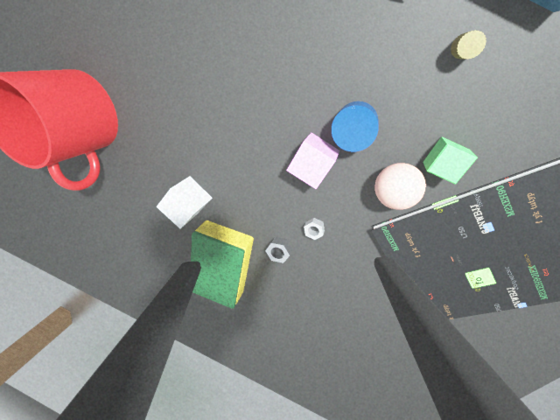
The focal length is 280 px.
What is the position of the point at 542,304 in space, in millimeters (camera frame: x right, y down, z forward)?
(256, 93, 269)

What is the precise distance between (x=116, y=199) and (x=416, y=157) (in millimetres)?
373

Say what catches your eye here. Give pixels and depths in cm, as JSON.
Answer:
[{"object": "cap", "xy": [355, 126], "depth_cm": 22.0}, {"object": "cube", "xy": [184, 201], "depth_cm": 29.7}, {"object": "nut", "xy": [312, 233], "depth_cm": 30.4}, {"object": "ball", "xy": [400, 185], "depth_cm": 21.9}, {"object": "block", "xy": [313, 160], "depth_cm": 23.7}]

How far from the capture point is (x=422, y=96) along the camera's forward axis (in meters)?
0.219

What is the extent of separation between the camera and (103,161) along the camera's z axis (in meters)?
0.354

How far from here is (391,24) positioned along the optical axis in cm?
20.4

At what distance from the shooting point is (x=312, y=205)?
0.963ft

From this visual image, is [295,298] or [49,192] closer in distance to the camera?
[295,298]

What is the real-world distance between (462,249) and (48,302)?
261.1cm

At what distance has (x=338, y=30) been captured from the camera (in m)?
0.215

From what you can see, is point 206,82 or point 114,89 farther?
point 114,89

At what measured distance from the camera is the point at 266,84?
0.250 m

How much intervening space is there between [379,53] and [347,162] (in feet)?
0.296

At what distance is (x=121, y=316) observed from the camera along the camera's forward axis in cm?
177.4

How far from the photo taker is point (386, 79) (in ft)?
0.724

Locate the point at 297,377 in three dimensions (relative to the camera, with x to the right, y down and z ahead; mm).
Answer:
(28, 273, 449)

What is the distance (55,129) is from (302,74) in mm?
231

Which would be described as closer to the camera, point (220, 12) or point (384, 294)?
point (220, 12)
